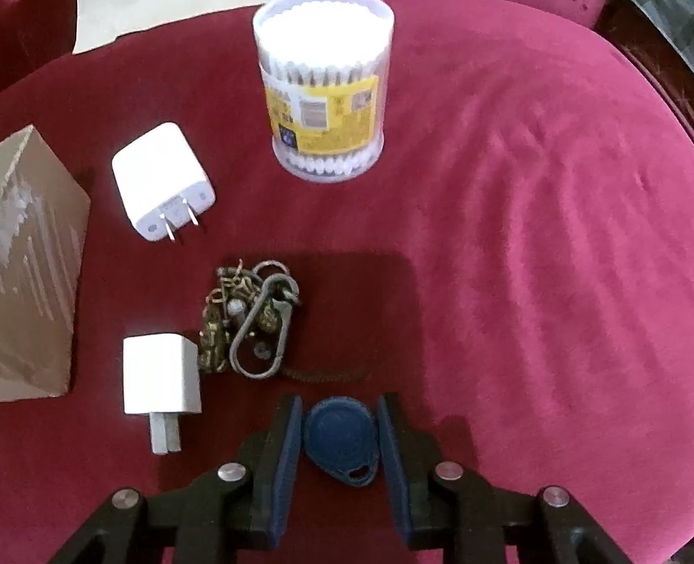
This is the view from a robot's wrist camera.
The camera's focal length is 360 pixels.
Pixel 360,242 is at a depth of 6.4in.
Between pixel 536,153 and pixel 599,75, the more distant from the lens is pixel 599,75.
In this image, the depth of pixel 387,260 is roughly 6.2in.
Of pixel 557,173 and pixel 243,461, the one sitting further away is pixel 557,173.
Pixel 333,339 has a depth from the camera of 5.7in.
